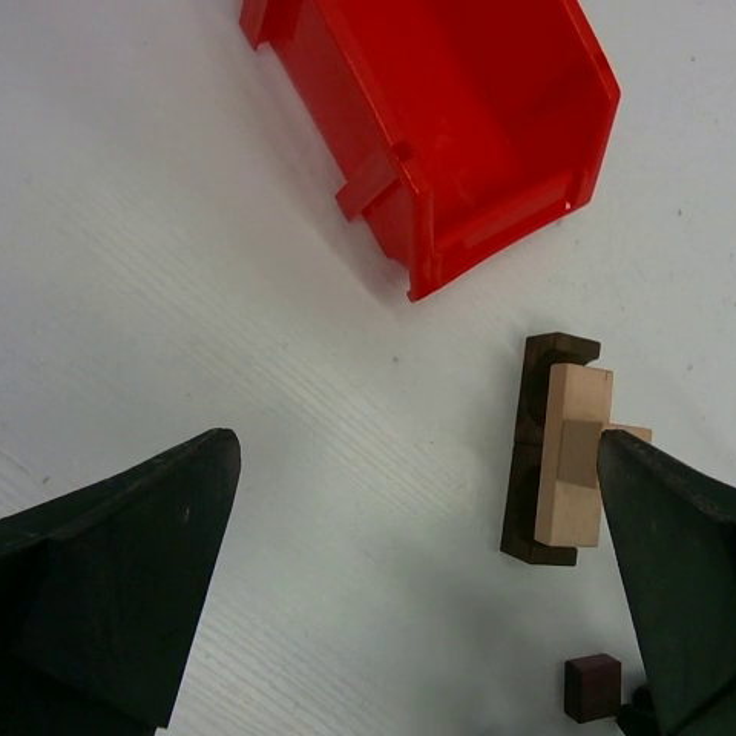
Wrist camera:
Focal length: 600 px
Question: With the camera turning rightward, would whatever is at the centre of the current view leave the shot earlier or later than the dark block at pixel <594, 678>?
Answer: earlier

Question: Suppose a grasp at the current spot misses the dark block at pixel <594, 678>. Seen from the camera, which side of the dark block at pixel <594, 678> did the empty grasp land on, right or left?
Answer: left

